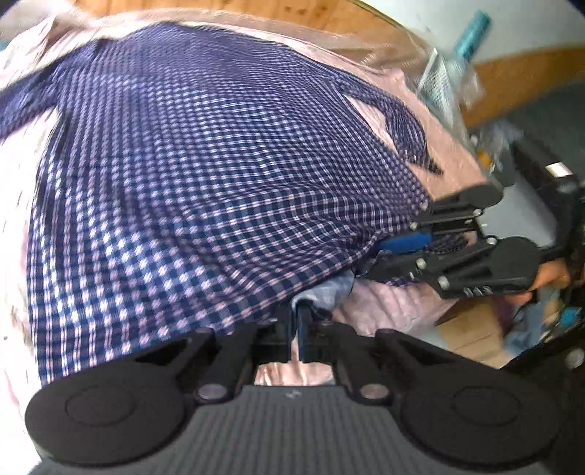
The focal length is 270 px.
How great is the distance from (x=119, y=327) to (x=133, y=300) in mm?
21

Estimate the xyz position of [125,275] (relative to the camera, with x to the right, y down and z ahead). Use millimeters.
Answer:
(-121, 17, 165)

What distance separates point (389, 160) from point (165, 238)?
329mm

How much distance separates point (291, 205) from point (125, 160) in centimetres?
16.7

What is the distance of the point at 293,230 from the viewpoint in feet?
0.79

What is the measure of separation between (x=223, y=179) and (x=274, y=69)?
11.84 inches

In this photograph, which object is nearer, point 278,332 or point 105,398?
point 105,398

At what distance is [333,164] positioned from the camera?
32.0 cm

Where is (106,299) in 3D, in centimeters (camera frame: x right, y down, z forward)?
(-12.9, 3.3, 15.0)

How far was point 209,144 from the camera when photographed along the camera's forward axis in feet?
0.85

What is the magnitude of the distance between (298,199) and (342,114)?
23.7 cm

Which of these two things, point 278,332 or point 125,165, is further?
point 125,165

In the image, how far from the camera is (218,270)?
19.4 cm

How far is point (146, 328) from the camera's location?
0.15m

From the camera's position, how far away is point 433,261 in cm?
23.7

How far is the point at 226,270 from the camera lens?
201mm

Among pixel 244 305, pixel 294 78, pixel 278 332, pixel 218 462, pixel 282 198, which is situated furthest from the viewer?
pixel 294 78

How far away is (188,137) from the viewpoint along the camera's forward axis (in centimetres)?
25.2

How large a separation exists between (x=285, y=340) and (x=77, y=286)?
0.16m

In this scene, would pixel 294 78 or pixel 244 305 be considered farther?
pixel 294 78

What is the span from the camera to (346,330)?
97 millimetres

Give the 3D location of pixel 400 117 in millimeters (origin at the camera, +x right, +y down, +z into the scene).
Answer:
(205, -265, 462)

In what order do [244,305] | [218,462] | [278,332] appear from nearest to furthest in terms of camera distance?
1. [218,462]
2. [278,332]
3. [244,305]
